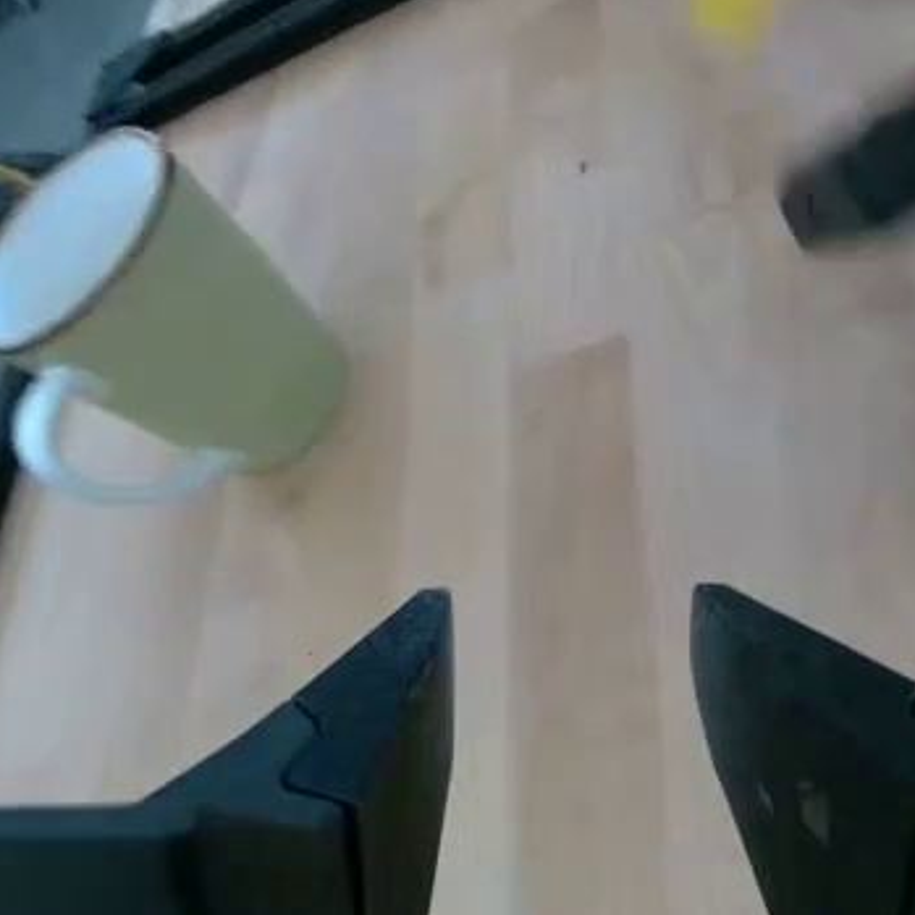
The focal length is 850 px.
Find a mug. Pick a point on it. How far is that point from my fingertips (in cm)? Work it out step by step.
Where the fingertips would meet: pixel (565, 613), depth ≈ 11.0 cm
Mug: pixel (132, 300), depth ≈ 27.5 cm
Forward = object depth − fingertip depth = 27.5 − 11.0 = 16.5 cm
Right of the fingertips ≈ -12.5 cm
Down from the fingertips ≈ -7.3 cm
Straight-line distance = √(forward² + right² + down²) = √(16.5² + (-12.5)² + (-7.3)²) = 21.9 cm
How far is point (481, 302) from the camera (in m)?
0.351
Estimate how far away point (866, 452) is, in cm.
24.8
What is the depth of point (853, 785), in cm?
6.8
